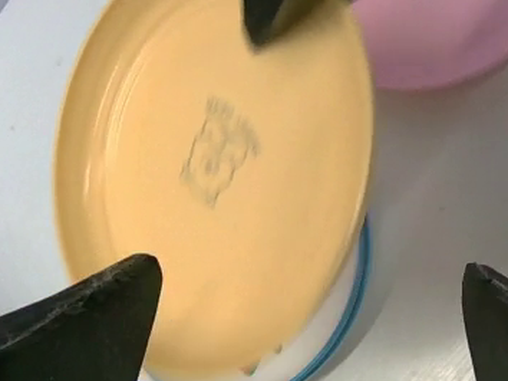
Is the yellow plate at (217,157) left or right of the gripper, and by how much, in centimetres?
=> 4.9 centimetres left.
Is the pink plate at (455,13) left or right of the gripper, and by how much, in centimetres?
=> 9.0 centimetres right.
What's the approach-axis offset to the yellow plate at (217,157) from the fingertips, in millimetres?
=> 108 millimetres.
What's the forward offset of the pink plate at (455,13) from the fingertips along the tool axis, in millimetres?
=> 269 millimetres.
